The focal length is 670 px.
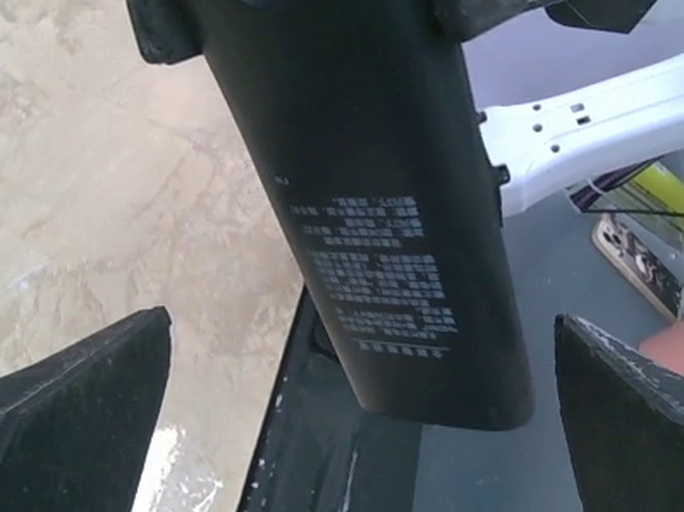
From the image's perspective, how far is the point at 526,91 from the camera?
2.400ft

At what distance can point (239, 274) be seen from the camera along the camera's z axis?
47.9 centimetres

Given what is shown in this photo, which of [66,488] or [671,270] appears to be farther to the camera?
[671,270]

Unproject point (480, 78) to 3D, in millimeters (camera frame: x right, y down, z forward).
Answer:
(156, -200, 735)

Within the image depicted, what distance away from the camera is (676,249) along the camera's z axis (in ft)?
2.786

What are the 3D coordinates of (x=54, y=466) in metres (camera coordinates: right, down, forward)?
(-0.042, 0.031, 0.102)

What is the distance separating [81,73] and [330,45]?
0.438m

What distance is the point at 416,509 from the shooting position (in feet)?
1.485

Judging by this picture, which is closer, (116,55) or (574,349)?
(574,349)

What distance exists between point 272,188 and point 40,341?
299mm

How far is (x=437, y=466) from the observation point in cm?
47.9

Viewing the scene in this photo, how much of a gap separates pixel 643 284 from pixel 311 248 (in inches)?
27.73

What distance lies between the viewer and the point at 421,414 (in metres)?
0.172

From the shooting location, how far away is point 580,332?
12.9 cm

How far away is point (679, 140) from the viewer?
41.5 cm

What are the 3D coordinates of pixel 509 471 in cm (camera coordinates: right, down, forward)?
(12.9, 16.5, 51.4)

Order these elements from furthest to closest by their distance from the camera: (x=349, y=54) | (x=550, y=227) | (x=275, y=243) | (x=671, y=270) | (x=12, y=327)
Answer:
(x=671, y=270) > (x=550, y=227) > (x=275, y=243) > (x=12, y=327) > (x=349, y=54)

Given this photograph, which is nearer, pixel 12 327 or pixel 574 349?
pixel 574 349

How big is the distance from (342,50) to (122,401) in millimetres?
75

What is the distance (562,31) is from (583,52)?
0.033 metres

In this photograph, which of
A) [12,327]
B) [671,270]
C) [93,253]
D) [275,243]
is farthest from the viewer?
[671,270]

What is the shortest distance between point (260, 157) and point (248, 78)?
18mm

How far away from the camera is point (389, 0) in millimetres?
96
